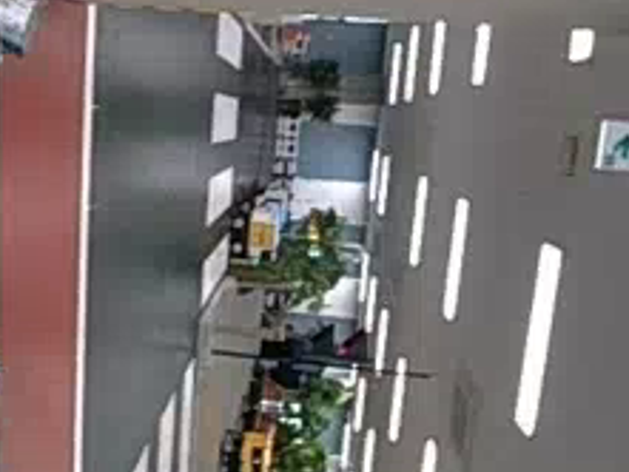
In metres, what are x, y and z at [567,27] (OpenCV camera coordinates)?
(1.033, -0.865, 2.629)

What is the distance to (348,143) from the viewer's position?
586.58 inches

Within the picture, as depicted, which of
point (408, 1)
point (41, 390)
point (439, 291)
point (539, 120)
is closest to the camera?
point (408, 1)

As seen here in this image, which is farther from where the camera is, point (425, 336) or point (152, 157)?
point (425, 336)

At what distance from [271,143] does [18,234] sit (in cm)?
1205.8

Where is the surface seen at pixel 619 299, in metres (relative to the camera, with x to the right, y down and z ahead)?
(1.502, 0.315, 3.272)

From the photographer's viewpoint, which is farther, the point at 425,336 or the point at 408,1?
the point at 425,336

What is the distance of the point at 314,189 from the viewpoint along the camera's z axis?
15004 millimetres

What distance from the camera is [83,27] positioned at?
277.5 centimetres

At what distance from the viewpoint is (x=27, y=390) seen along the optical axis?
2.548 metres

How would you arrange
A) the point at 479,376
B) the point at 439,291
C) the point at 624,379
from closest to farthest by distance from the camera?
the point at 624,379 → the point at 479,376 → the point at 439,291

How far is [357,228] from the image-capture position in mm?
15149

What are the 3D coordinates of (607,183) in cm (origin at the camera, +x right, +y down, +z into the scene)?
(154.7, -28.6, 346.7)

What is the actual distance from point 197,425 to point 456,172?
160.55 inches

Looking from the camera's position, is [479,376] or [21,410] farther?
[479,376]

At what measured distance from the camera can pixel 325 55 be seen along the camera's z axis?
46.521 feet

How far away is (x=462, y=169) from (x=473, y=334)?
1.818 m

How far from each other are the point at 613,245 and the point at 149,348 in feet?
10.658

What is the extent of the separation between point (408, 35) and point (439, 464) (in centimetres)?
742.0

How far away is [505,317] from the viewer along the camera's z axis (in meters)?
4.948

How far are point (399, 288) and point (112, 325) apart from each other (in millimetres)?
6509

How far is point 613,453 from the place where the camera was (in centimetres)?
321.2

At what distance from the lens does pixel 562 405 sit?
3818mm
